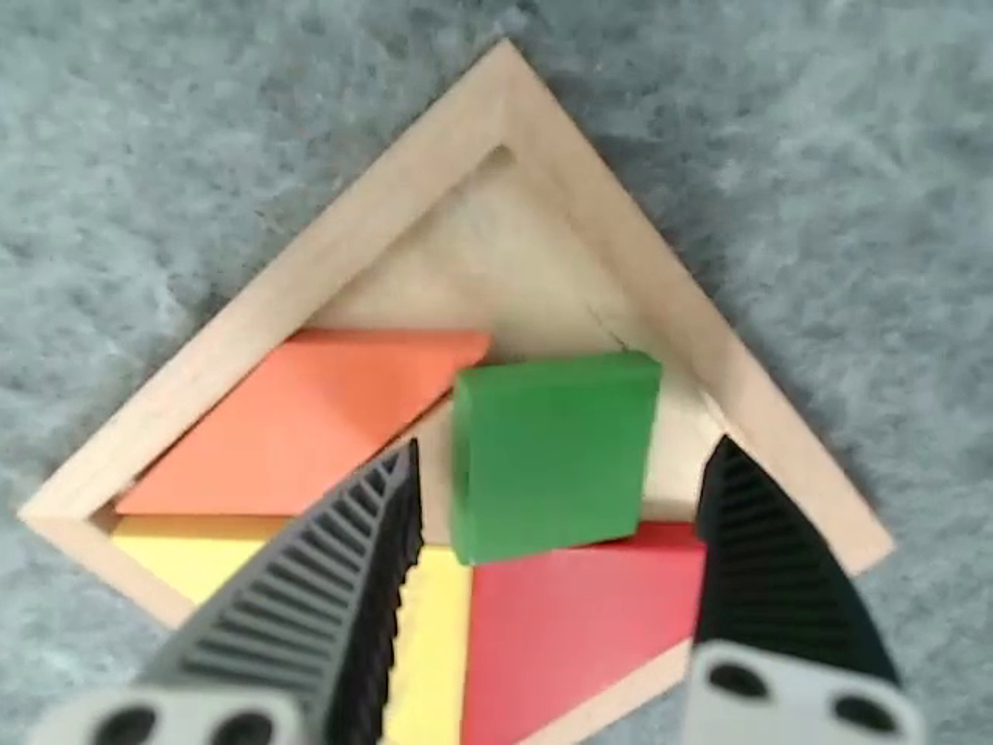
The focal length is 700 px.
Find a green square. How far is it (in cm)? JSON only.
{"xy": [553, 435], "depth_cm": 11.8}
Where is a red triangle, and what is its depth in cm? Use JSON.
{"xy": [570, 620], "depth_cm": 14.4}
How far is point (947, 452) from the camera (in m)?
0.140
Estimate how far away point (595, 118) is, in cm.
11.3
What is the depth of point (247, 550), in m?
0.133
